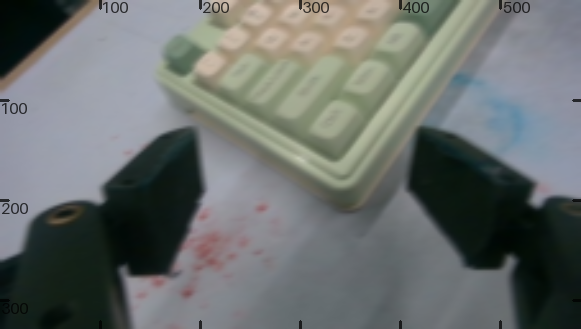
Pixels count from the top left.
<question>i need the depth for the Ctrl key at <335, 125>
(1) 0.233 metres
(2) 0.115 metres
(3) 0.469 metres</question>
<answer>2</answer>
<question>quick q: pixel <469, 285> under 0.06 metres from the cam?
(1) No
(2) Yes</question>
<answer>1</answer>
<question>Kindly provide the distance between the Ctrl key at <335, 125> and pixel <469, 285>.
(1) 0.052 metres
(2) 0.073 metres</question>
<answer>2</answer>
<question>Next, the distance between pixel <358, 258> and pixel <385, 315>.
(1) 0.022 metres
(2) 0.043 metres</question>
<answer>1</answer>
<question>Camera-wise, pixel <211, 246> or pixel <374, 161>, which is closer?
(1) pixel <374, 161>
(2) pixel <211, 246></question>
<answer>1</answer>
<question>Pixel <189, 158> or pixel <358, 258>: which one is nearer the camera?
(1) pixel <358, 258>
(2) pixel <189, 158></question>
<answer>2</answer>
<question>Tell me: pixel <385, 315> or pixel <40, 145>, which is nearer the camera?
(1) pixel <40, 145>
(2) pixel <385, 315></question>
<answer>2</answer>
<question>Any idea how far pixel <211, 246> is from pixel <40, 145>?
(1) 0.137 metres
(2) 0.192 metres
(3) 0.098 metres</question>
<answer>2</answer>
